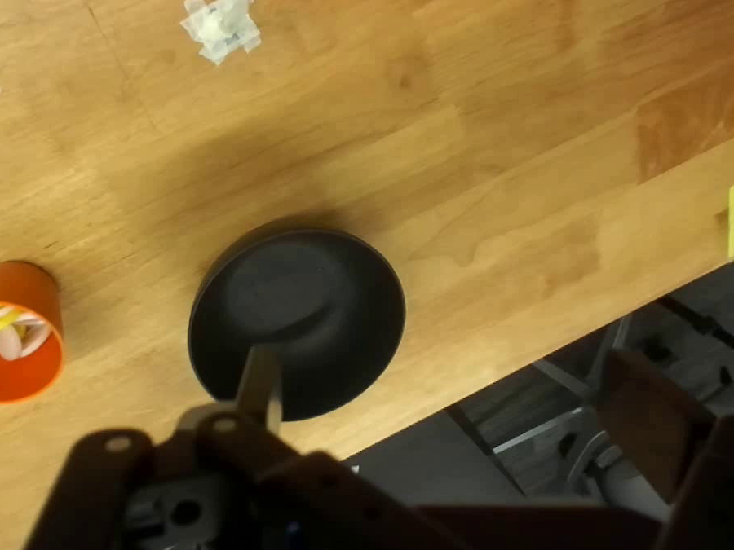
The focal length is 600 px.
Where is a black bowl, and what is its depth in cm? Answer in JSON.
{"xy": [299, 294], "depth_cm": 51.0}
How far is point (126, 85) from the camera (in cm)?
40.0
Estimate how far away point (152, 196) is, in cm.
44.1
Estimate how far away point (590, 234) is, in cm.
56.9
